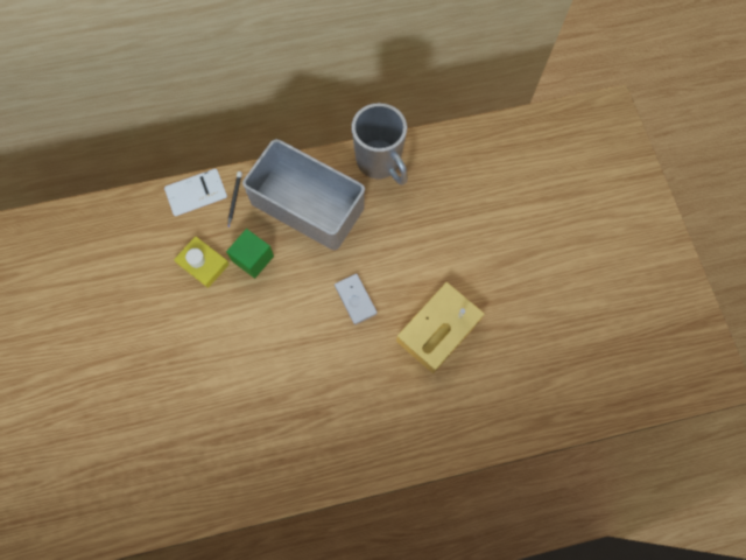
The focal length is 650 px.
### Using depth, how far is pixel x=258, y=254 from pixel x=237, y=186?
about 0.143 meters

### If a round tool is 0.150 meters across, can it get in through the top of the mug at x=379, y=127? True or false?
false

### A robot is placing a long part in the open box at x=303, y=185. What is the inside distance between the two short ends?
about 0.156 meters

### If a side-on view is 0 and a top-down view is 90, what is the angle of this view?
about 72°

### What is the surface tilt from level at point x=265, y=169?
about 89°

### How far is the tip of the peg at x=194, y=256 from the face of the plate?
about 0.016 meters

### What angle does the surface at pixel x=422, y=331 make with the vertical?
about 89°

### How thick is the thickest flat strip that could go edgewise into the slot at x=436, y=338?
about 0.016 meters

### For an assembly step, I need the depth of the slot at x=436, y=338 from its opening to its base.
about 0.025 meters

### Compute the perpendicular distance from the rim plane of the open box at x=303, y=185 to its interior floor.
about 0.060 meters

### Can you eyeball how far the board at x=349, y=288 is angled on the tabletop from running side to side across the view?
about 63°

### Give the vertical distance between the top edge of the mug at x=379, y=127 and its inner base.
about 0.090 meters

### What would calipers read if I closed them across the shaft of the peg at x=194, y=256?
about 0.024 meters

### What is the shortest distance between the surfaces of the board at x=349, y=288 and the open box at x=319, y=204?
about 0.052 meters

